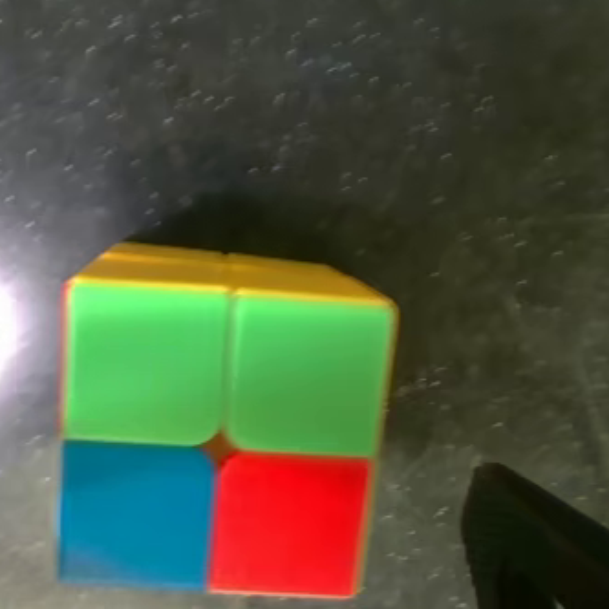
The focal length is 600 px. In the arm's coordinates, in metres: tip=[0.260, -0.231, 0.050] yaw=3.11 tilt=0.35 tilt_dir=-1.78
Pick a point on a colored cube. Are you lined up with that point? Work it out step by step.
Colored cube: pixel (225, 416)
Going straight down, the gripper lands at: (219, 469)
Offset right in the image ≈ 0.000 m
Offset up in the image ≈ 0.012 m
Image right, in the arm's axes = (cos(yaw), sin(yaw)) = (cos(3.11), sin(3.11)) = (-1.000, 0.032)
Image up, in the arm's axes = (-sin(yaw), cos(yaw)) = (-0.032, -1.000)
Move = offset right × image right + offset up × image up = 0.000 × (-1.000, 0.032) + 0.012 × (-0.032, -1.000) = (0.000, -0.012) m
Goal = tip + move = (0.260, -0.231) + (0.000, -0.012) = (0.260, -0.243) m
Distance to move = √(0.000² + (-0.012)²) = 0.012 m
Lined up (within 0.02 m)? 0.012 < 0.02, so yes
